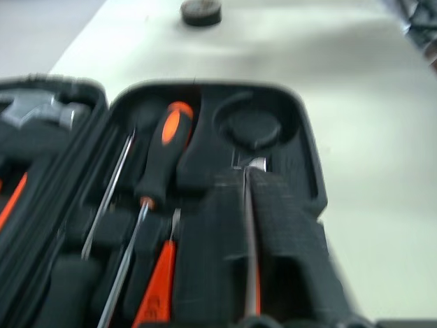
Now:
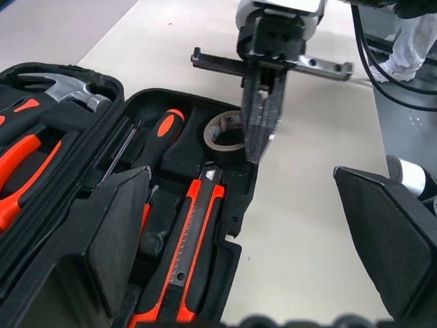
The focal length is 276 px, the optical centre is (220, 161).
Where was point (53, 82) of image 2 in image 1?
[11, 100]
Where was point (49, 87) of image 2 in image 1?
[7, 107]
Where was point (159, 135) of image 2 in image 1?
[164, 141]
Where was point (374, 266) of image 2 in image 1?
on the gripper
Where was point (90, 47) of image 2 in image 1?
[56, 57]
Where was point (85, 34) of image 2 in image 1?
[48, 44]
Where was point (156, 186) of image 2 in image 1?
[177, 210]
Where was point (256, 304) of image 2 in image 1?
out of view
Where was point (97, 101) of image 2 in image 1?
[72, 112]
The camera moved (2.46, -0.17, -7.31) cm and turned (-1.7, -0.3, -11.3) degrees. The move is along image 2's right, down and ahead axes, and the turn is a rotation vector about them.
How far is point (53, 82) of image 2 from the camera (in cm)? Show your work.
In image 1: (11, 100)
Lens distortion: small
Without the rotation = (11, 100) rotated by (1.7, 0.3, 11.3) degrees = (28, 52)
Parallax in y = 52 - 82 = -30 px
Pixels from centre = 52 - 161 = -109 px
Depth = (focal length * move down - pixels from centre * move ahead) / parallax = (276 * (-0.17) - (-109) * (-7.31)) / (-30) = (-46.92 - 796.79) / (-30) = -843.71 / (-30) = 28.1 cm
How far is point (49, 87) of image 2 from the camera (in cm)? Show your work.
In image 1: (7, 107)
Lens distortion: small
Without the rotation = (7, 107) rotated by (1.7, 0.3, 11.3) degrees = (23, 58)
Parallax in y = 58 - 87 = -29 px
Pixels from centre = 58 - 161 = -103 px
Depth = (focal length * move down - pixels from centre * move ahead) / parallax = (276 * (-0.17) - (-103) * (-7.31)) / (-29) = (-46.92 - 752.93) / (-29) = -799.85 / (-29) = 27.6 cm
